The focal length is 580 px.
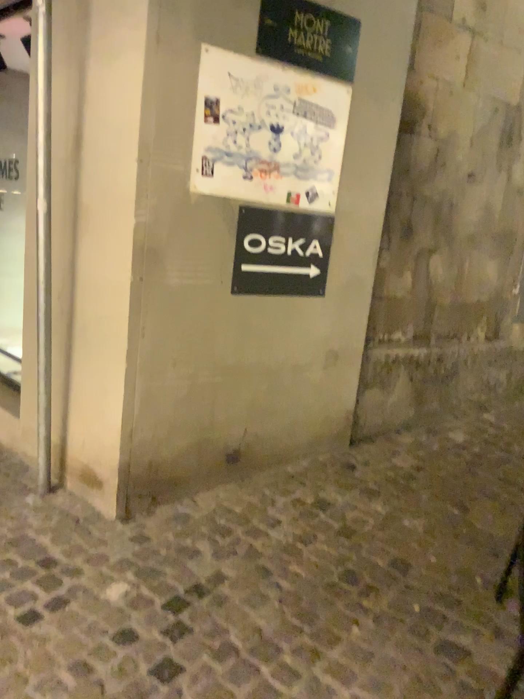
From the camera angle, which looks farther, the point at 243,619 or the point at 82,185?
the point at 82,185

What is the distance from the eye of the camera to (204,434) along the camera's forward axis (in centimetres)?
274

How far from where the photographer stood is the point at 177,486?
2732 millimetres

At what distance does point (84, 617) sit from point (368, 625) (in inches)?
36.6

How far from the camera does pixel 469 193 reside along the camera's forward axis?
353 centimetres

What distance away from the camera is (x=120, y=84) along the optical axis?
233 cm

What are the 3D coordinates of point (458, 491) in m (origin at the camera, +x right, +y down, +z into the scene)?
(0.99, 0.75, 2.88)

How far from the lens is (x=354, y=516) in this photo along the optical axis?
2.61m

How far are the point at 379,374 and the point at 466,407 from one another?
2.83 ft

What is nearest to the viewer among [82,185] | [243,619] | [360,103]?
[243,619]

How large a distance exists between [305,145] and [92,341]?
133 centimetres

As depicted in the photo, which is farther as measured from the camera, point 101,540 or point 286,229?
point 286,229

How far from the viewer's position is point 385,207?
316cm

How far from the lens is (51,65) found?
236cm

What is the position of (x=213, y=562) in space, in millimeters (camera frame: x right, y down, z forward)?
(-185, 848, 2219)

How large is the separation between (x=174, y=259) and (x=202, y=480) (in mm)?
1085

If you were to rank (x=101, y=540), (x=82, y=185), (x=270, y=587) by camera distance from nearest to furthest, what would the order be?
(x=270, y=587) < (x=101, y=540) < (x=82, y=185)

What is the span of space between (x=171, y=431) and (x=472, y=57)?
2.66m

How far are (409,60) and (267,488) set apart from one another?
7.57ft

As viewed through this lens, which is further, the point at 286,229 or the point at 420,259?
the point at 420,259

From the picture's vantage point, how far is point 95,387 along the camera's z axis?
2592 mm

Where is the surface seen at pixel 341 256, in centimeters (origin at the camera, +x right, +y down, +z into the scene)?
(41, -43, 294)

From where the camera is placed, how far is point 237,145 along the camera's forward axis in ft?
8.17
